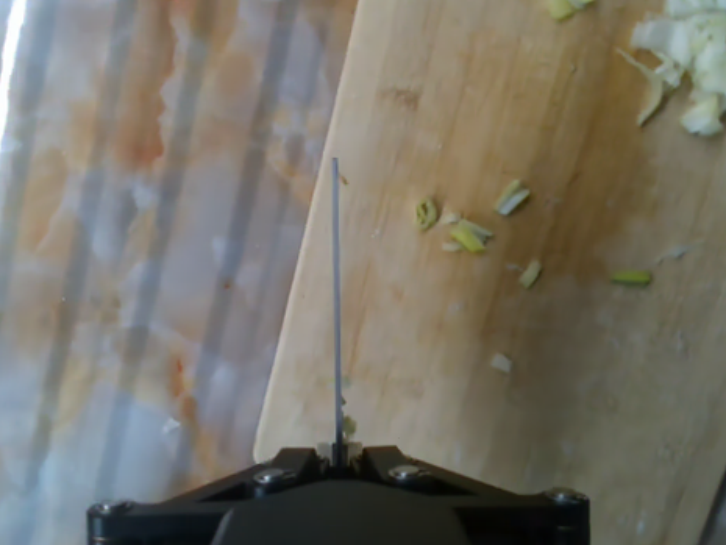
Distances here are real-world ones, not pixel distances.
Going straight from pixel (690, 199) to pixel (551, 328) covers 89mm.
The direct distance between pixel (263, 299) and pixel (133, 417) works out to 100mm.
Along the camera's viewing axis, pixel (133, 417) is 391mm out.
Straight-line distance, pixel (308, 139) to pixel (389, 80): 53mm.
